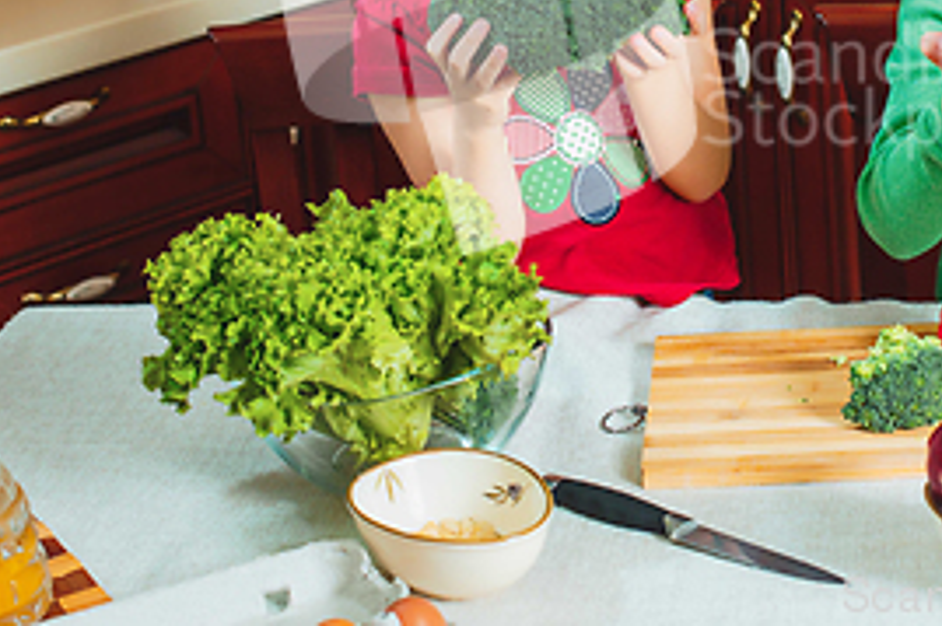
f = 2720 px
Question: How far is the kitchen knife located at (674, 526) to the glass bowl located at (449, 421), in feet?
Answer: 0.6 feet

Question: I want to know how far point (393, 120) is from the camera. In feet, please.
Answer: 7.9 feet

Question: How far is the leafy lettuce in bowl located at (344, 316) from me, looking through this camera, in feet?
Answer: 5.9 feet

